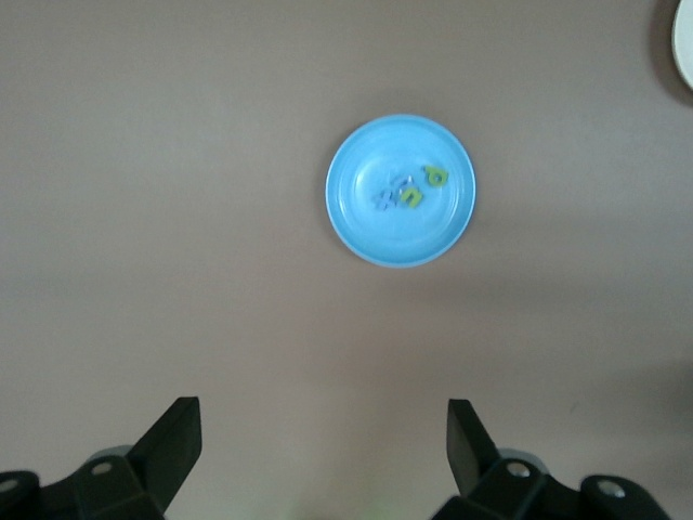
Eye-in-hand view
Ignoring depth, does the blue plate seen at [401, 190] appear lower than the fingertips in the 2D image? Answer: No
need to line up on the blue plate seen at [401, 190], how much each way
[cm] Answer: Right by 7.9 centimeters, then up by 12.7 centimeters
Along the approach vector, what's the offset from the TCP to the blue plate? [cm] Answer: 42.1 centimeters
